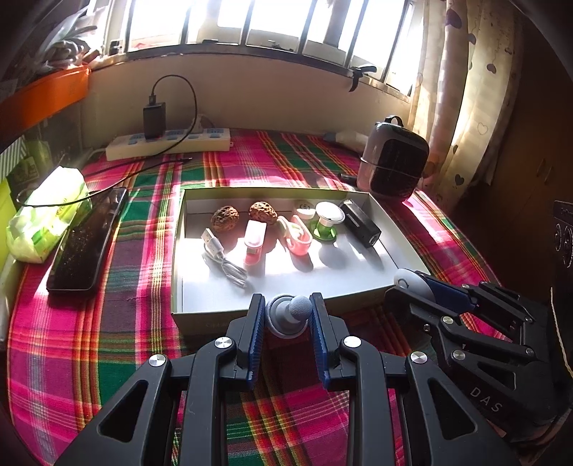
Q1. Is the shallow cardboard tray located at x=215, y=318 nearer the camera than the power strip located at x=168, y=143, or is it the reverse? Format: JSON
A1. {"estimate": "shallow cardboard tray"}

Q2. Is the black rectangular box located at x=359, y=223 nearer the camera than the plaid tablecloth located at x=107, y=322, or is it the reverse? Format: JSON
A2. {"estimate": "plaid tablecloth"}

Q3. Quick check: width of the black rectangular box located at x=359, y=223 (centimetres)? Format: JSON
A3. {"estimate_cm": 2.9}

